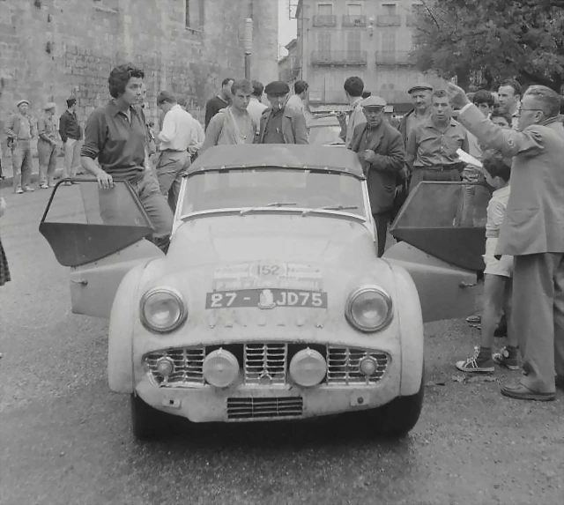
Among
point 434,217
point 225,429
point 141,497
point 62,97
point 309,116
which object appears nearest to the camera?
point 141,497

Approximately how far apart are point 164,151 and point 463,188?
492 cm

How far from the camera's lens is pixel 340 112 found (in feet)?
48.5

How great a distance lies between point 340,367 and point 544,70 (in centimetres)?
1962

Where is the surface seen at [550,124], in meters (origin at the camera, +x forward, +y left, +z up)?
(4.86, -1.61, 0.77)

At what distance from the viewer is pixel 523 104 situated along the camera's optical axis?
4.93 m

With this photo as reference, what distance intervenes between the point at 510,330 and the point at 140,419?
271cm

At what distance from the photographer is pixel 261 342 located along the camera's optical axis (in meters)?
3.68

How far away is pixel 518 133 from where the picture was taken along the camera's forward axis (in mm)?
4656

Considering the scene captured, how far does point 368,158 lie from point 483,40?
52.7ft

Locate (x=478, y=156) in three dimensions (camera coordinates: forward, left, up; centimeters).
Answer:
(731, -177, 87)

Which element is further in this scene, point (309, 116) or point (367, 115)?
point (309, 116)

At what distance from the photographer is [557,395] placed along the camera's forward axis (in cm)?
492

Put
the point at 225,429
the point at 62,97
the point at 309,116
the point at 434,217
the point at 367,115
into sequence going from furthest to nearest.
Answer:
1. the point at 62,97
2. the point at 309,116
3. the point at 367,115
4. the point at 434,217
5. the point at 225,429

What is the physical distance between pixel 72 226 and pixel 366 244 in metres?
1.91

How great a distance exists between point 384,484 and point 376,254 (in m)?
1.52

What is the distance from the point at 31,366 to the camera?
5.52m

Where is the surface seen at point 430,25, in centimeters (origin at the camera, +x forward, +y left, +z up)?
(3192, -584, 894)

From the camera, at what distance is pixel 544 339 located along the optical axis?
4812 mm

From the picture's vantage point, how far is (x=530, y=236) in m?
4.72

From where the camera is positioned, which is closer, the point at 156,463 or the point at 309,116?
the point at 156,463

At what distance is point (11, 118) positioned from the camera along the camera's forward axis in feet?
54.2
